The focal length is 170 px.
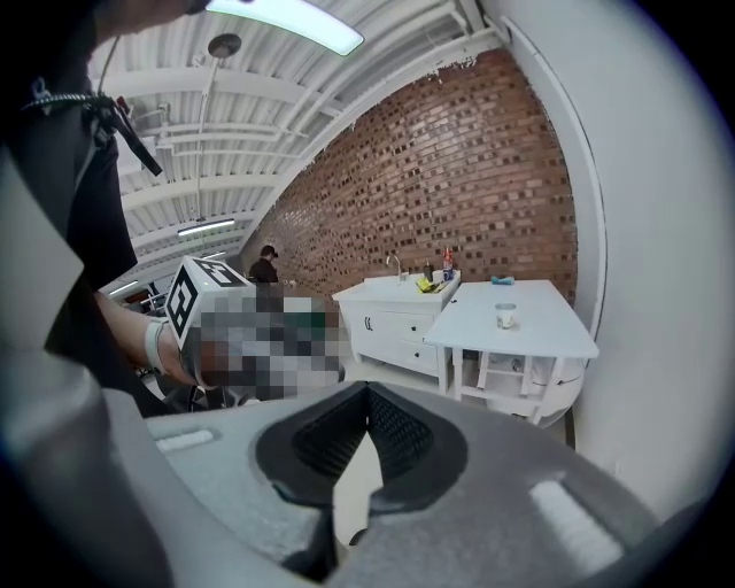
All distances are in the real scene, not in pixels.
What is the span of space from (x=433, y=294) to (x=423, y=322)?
0.686ft

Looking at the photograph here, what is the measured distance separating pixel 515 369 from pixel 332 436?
0.82 meters

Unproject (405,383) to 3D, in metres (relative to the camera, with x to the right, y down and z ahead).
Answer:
(0.306, 0.737, 1.351)

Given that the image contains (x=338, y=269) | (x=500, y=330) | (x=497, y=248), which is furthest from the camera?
(x=338, y=269)

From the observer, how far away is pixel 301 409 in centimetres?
6.6

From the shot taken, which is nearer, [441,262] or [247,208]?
[441,262]

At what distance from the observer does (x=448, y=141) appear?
0.96m

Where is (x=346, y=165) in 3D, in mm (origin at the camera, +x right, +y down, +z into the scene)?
(-245, -1371, 1587)

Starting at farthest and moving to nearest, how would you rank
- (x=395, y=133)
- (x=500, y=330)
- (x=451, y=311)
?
(x=395, y=133) → (x=451, y=311) → (x=500, y=330)

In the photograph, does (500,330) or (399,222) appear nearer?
(500,330)

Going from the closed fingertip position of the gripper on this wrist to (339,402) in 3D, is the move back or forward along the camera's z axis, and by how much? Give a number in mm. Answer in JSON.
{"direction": "back", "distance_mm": 25}

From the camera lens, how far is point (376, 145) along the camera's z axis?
4.274 ft

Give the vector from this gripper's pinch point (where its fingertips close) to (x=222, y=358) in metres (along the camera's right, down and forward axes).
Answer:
(-0.117, 0.001, 0.009)

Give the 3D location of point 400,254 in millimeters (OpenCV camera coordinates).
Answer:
(286, -378, 1570)

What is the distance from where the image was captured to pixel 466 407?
2.52 inches

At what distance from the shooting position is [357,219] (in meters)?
1.74

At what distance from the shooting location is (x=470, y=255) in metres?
1.18

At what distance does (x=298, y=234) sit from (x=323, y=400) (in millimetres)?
2898

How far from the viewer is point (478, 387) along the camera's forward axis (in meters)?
0.57

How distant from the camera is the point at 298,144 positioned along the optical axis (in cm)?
191.1

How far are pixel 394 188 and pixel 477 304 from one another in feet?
3.88

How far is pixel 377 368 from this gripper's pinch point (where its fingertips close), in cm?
166.0

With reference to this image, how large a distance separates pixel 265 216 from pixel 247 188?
0.68 m

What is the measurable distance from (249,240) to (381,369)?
5152 mm

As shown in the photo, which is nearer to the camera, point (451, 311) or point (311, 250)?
point (451, 311)

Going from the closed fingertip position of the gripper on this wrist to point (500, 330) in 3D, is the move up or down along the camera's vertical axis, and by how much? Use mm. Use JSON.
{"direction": "down", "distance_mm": 75}

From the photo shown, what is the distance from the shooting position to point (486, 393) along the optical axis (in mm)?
547
